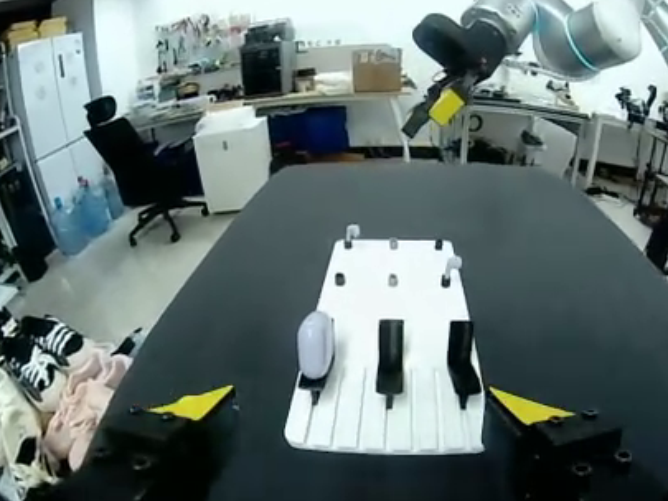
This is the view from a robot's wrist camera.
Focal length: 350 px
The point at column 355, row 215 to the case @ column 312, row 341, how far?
I get 337 mm.
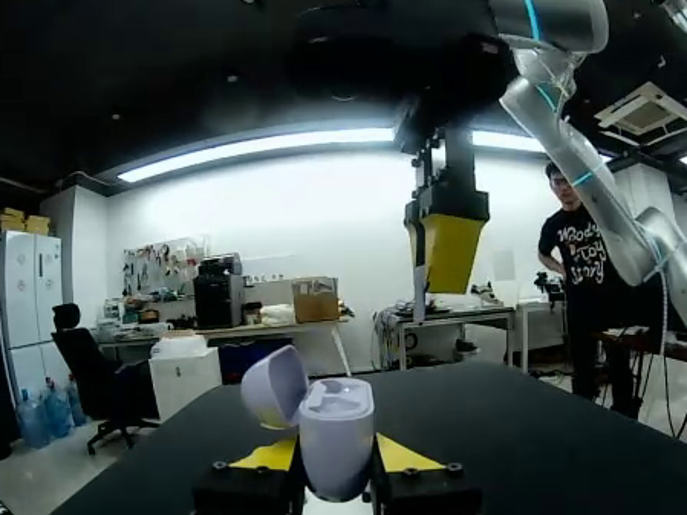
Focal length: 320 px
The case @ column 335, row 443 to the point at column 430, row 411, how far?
I get 428 mm.
